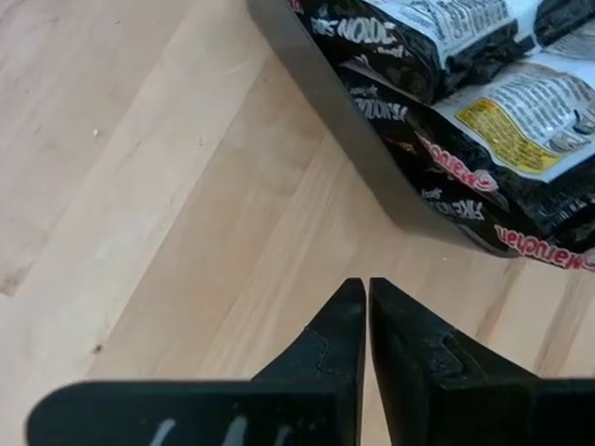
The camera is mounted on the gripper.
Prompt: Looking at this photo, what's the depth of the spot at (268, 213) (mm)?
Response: Roughly 218 mm

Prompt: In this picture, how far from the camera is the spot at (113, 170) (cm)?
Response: Roughly 20.7 cm

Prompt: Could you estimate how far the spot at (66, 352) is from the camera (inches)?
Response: Roughly 8.0 in

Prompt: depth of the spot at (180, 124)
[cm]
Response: Roughly 21.2 cm

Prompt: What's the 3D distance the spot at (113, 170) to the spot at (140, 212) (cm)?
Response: Roughly 2.4 cm

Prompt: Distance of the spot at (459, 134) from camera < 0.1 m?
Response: No

